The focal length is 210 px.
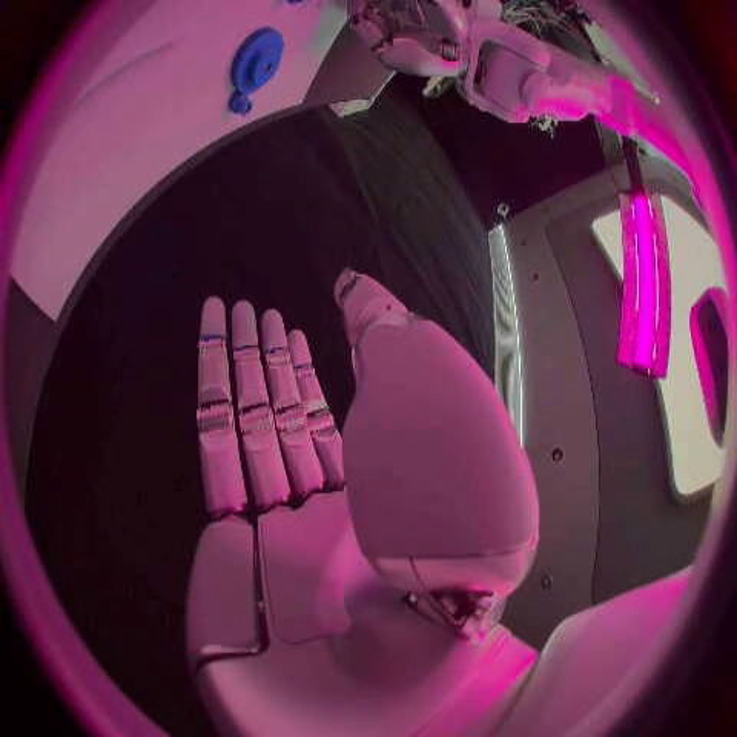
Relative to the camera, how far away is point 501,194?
195.5 cm

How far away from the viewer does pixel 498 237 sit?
2.196 m
